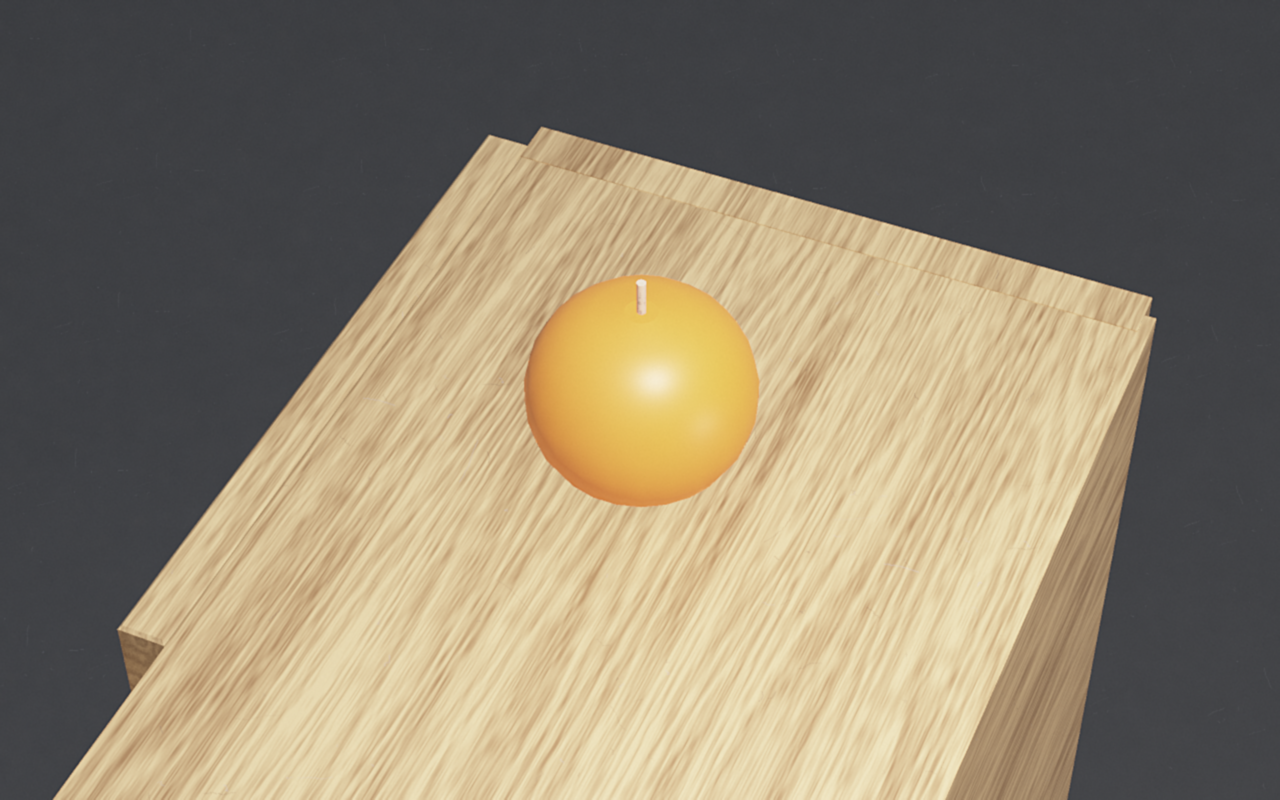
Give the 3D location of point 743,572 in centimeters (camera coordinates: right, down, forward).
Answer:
(2.8, 4.6, 71.0)

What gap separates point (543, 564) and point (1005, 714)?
13.1 cm

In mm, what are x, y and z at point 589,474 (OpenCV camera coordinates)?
(-13, 20, 699)

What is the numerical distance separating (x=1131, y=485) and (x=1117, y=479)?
62.30 inches

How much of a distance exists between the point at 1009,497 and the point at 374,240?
6.259 ft

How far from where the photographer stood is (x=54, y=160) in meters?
2.681

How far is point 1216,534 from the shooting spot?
7.606 ft

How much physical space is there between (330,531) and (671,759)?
0.120m

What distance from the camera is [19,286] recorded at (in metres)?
2.548

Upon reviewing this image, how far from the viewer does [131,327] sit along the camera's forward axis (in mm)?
2507

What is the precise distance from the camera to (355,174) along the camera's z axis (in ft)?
8.740

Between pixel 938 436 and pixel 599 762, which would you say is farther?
pixel 938 436

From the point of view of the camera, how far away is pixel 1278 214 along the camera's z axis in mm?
2618

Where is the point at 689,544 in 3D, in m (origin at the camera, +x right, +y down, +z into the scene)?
(0.013, 0.039, 0.717)

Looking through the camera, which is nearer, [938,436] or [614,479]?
[614,479]

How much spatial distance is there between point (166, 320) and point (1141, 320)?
1835 mm

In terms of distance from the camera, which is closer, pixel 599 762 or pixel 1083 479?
pixel 599 762

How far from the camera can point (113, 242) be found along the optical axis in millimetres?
2592

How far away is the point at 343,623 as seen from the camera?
27.47 inches

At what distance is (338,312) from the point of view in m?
2.521

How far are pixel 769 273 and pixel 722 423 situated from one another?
4.30 inches
